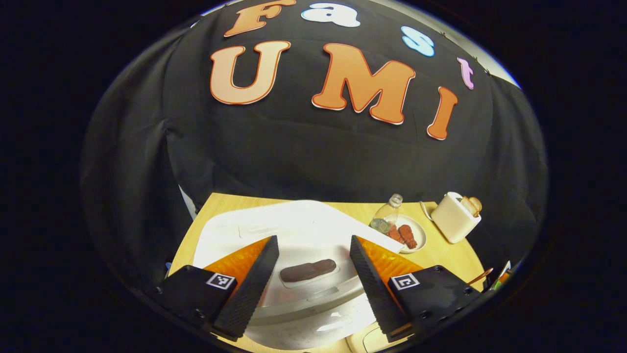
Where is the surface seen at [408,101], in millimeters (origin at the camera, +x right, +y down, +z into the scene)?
(352, -322, 439)

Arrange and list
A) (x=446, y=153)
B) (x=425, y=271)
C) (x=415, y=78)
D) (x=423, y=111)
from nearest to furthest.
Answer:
(x=425, y=271), (x=415, y=78), (x=423, y=111), (x=446, y=153)

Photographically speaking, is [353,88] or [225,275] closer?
[225,275]

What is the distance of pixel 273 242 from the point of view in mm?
141

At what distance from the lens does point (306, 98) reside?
1.443ft

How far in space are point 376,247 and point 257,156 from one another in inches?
21.37

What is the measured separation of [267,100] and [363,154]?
1.335 ft

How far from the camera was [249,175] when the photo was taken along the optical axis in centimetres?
61.6

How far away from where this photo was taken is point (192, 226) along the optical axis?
0.425 meters

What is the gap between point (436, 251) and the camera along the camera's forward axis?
1.305 feet

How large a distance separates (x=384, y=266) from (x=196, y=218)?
2.101 feet

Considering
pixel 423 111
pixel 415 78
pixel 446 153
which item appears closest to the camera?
pixel 415 78

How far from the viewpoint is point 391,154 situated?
0.566 metres

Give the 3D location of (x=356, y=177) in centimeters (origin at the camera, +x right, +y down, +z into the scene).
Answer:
(17.7, -0.2, 62.4)

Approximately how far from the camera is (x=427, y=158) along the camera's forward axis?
580 mm

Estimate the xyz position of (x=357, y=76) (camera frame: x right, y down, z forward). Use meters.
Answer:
(0.140, -0.369, 0.388)

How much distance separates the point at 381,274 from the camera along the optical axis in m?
0.078

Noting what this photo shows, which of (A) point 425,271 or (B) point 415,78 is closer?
(A) point 425,271

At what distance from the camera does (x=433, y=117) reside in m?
0.467

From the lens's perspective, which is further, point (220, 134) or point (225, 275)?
point (220, 134)

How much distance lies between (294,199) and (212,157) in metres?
0.450

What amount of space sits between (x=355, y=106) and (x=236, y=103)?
0.418 metres

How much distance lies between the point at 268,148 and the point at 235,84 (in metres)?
0.312
